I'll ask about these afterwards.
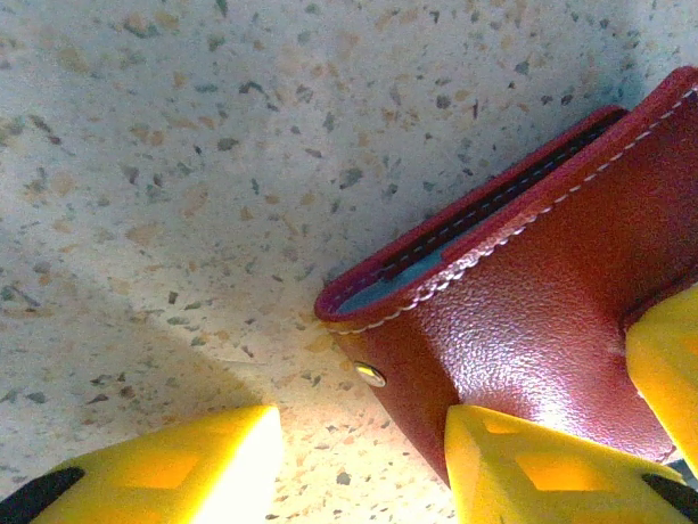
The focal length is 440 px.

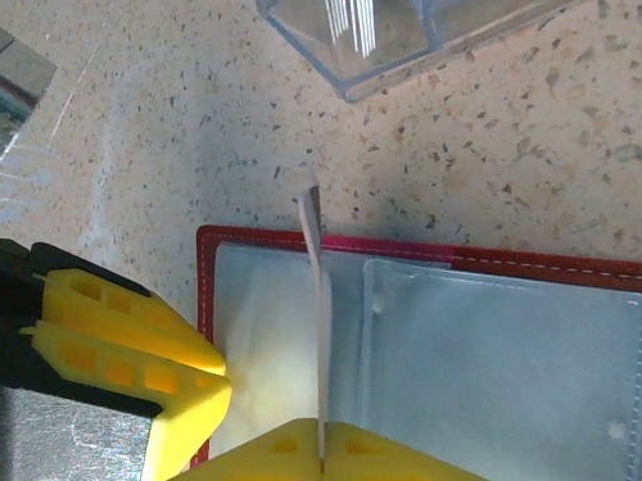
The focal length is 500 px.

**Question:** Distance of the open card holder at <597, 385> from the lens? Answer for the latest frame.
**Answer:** The scene depth at the open card holder at <597, 385> is 0.098 metres.

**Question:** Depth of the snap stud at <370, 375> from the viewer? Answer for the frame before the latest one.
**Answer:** Relative to the camera, the snap stud at <370, 375> sits at a depth of 0.081 metres.

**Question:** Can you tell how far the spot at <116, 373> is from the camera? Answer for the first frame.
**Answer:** Looking through the camera, the spot at <116, 373> is about 0.075 metres away.

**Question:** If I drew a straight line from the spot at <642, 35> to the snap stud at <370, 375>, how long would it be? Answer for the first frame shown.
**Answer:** Between the spot at <642, 35> and the snap stud at <370, 375>, the distance is 0.083 metres.

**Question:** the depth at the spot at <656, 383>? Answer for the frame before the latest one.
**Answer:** The spot at <656, 383> is at a depth of 0.082 metres.

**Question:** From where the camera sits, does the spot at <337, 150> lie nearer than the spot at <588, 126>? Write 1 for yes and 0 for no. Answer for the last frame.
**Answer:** 0

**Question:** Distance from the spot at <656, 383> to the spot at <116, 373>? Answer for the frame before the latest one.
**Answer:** The direct distance between the spot at <116, 373> and the spot at <656, 383> works out to 0.098 metres.

